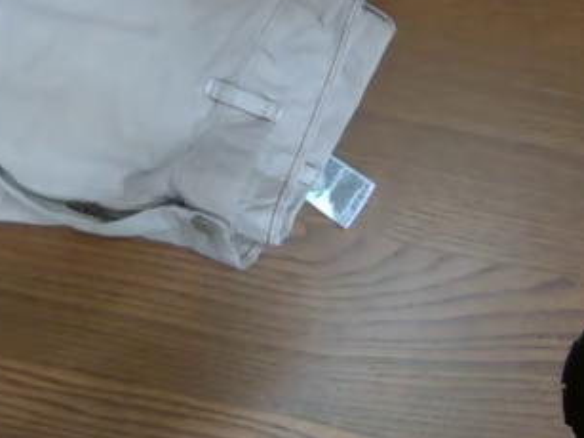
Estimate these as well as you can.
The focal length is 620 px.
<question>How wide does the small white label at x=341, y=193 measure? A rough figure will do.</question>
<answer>The small white label at x=341, y=193 has a width of 4 cm.</answer>
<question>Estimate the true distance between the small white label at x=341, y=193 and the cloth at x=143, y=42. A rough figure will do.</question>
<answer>As the crow flies, the small white label at x=341, y=193 to the cloth at x=143, y=42 is 17 cm.</answer>
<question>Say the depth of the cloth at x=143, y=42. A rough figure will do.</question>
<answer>The distance between the lens and the cloth at x=143, y=42 is 40 cm.</answer>
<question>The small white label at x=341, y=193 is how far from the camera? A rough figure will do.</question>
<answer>Looking through the camera, the small white label at x=341, y=193 is about 43 cm away.</answer>
